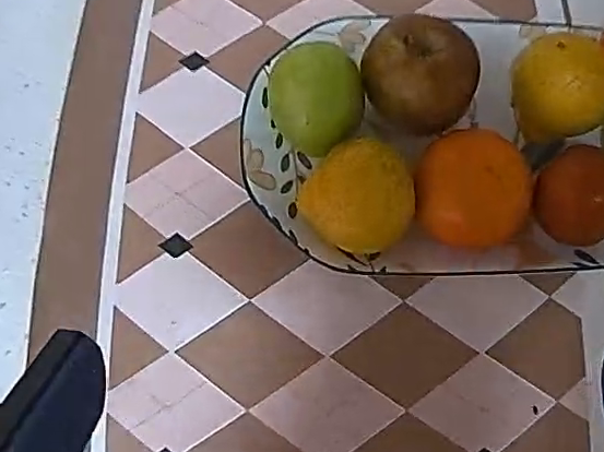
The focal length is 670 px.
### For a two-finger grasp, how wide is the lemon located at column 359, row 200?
Somewhere near 54 mm.

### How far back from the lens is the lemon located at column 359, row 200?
That's 323 mm.

